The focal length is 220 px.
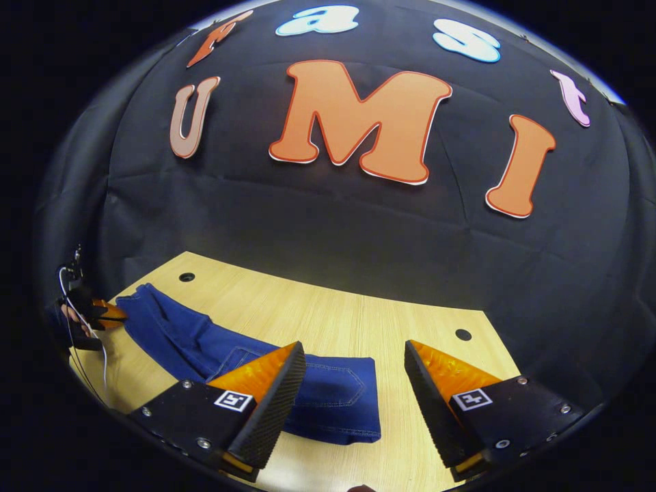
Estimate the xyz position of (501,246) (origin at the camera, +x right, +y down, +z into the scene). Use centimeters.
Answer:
(50.3, -0.3, 49.6)

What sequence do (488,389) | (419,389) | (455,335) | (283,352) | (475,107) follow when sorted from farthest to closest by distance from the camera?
(455,335) → (475,107) → (283,352) → (419,389) → (488,389)

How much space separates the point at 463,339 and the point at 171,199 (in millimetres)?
1113

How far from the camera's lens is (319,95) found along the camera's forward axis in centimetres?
40.4

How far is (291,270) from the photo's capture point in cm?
69.3

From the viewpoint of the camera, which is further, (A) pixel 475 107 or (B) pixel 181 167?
(B) pixel 181 167

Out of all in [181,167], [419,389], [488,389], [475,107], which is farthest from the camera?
[181,167]

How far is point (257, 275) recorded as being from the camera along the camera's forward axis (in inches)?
28.35

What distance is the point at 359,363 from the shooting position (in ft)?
1.282

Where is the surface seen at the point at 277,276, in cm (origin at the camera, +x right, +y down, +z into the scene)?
(-17.2, 11.4, 72.1)

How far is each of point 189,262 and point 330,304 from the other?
567 millimetres

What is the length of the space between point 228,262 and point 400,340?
63.2 cm

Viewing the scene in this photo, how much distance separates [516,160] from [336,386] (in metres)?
0.721

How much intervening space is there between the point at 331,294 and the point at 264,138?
54.3 centimetres

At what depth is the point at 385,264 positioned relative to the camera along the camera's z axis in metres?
0.611

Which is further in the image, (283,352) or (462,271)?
(462,271)

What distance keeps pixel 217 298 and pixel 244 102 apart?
624 mm

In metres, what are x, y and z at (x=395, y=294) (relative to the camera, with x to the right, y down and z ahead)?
(0.213, 0.173, 0.658)

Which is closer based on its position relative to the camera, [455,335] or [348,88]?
[348,88]

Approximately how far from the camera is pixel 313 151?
482mm

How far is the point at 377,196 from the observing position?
513 millimetres

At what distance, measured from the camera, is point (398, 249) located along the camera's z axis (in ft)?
1.887

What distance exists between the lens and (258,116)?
1.497 ft
